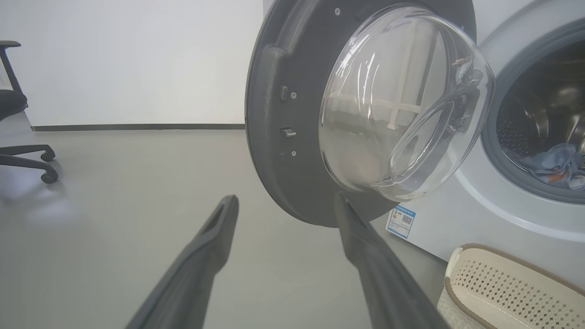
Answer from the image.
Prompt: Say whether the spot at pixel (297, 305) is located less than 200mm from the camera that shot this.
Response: no

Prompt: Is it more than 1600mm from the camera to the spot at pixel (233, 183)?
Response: no

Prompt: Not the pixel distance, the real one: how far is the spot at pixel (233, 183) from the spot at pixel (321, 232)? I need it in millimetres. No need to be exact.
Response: 512mm

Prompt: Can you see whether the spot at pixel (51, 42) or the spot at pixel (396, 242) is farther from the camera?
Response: the spot at pixel (51, 42)

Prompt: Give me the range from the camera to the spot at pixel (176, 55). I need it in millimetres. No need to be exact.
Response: 1568mm

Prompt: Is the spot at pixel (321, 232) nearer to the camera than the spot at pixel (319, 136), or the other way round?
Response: the spot at pixel (319, 136)

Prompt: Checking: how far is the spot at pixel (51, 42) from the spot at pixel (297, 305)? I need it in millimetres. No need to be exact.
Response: 2204mm

